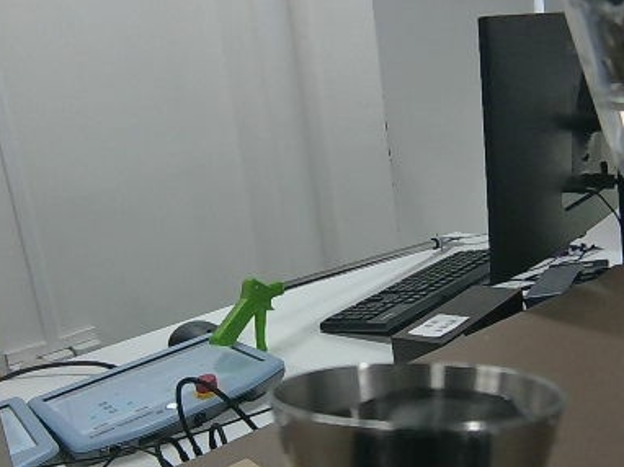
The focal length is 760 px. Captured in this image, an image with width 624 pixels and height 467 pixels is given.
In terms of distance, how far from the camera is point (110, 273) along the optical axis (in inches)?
103.77

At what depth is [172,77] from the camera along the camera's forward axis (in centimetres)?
271.3

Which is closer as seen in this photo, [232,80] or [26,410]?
[26,410]

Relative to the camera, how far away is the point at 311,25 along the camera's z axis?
2533mm

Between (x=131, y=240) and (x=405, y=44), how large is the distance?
3.750 ft

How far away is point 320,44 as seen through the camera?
252.1cm

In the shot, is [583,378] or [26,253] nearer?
[583,378]

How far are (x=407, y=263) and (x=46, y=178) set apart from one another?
1.42 meters

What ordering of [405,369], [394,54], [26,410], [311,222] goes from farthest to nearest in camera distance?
[311,222]
[394,54]
[26,410]
[405,369]

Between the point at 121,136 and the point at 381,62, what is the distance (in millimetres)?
918

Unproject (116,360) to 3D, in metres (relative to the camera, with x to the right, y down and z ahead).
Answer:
(-0.314, 0.205, 1.236)

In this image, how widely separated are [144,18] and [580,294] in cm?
209.5

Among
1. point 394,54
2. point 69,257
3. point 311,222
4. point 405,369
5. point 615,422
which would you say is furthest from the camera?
point 311,222

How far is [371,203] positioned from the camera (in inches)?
99.11

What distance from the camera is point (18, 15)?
241.1 cm

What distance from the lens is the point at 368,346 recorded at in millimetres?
1133

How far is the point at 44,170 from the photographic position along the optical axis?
2.49 meters

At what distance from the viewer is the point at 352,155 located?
2.54 m

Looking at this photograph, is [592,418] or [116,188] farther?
[116,188]

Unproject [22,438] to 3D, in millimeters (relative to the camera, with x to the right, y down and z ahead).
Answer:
(-348, 247, 924)

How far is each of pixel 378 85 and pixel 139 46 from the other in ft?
2.78

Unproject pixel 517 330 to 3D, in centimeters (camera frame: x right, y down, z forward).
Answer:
(23.1, 11.0, 84.3)
